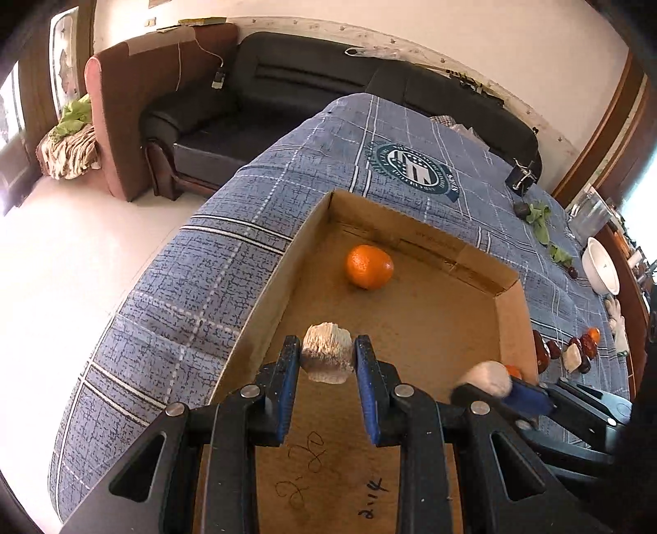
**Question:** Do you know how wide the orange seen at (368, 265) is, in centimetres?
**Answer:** 3.4 centimetres

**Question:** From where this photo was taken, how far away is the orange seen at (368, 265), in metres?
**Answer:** 0.168 metres

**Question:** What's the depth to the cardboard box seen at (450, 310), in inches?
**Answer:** 7.8 inches

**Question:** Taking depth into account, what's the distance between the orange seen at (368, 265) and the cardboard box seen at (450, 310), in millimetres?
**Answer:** 90 millimetres

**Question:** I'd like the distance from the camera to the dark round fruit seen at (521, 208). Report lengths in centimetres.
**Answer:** 34.6 centimetres

